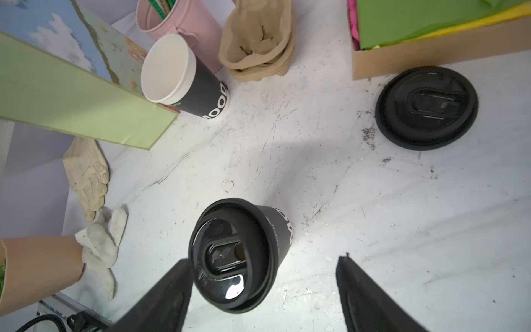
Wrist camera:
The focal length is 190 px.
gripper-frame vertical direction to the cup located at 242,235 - Down.
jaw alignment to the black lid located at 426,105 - Right: 6.9 in, then up: 1.9 in.
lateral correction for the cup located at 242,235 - Left.
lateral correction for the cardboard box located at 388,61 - Right.
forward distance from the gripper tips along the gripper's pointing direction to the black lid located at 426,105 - 5.4 in.
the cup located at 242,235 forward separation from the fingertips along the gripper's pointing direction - 1.7 in.
